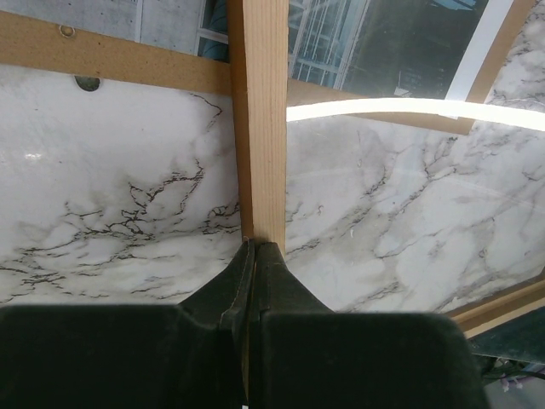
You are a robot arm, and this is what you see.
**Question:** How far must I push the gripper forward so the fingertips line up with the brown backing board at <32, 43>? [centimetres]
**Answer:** 2.0 cm.

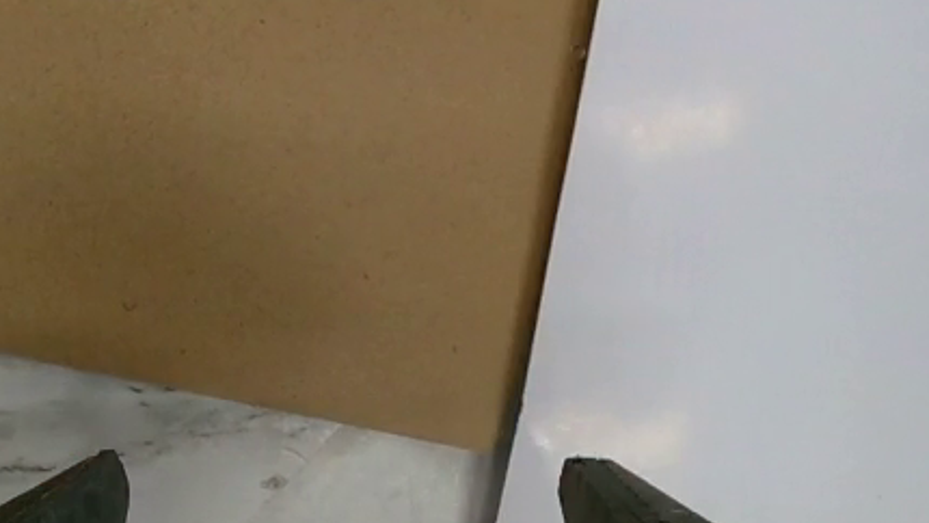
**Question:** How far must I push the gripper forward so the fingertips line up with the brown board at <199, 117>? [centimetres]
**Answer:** 7.2 cm.

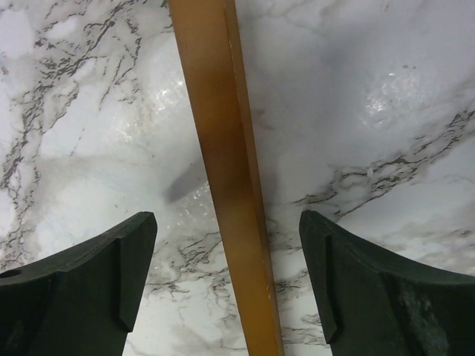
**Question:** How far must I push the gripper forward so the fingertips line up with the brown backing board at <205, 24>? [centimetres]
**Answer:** 2.5 cm.

